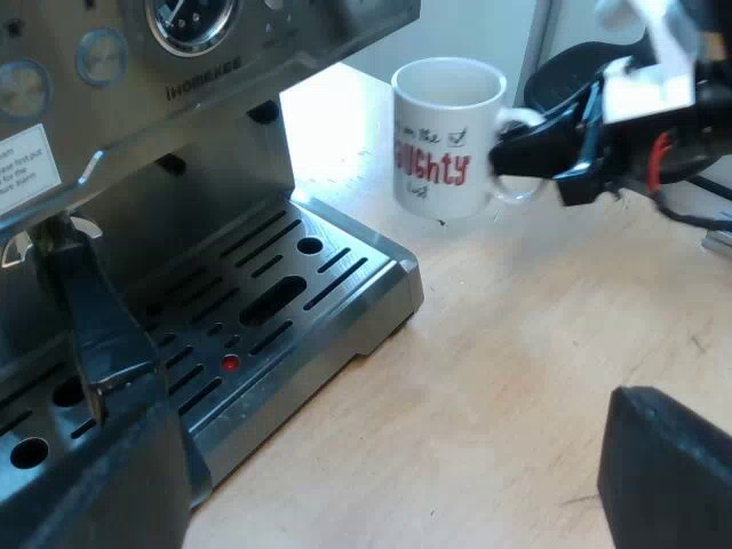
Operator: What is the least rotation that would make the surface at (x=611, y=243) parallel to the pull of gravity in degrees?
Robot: 90
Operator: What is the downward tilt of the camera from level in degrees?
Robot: 44
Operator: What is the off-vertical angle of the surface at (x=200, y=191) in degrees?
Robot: 1
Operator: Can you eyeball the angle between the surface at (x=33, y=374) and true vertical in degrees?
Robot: 82
